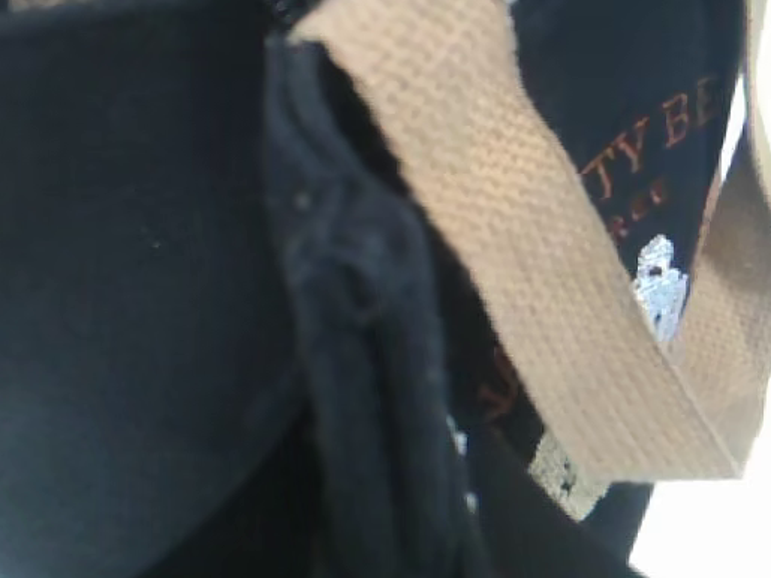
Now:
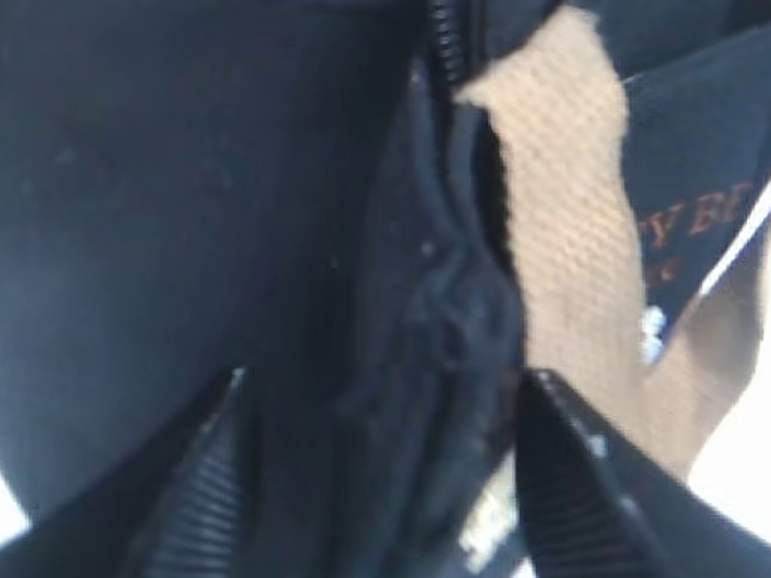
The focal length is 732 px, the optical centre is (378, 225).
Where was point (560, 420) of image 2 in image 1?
on the gripper
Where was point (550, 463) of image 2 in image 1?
on the gripper
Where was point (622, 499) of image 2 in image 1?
on the gripper
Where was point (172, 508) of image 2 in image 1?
on the gripper
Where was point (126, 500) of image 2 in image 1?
on the gripper
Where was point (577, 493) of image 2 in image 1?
on the gripper
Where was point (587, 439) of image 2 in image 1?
on the gripper
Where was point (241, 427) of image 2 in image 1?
on the gripper
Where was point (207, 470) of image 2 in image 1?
on the gripper
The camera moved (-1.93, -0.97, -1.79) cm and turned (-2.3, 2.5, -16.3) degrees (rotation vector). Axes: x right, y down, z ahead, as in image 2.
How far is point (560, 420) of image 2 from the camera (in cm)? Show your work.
Match in image 1: it moves with the camera, so can't triangulate
Depth by eye ≈ 9.8 cm
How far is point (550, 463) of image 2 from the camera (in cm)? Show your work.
Match in image 1: it moves with the camera, so can't triangulate
Depth by eye ≈ 9.9 cm
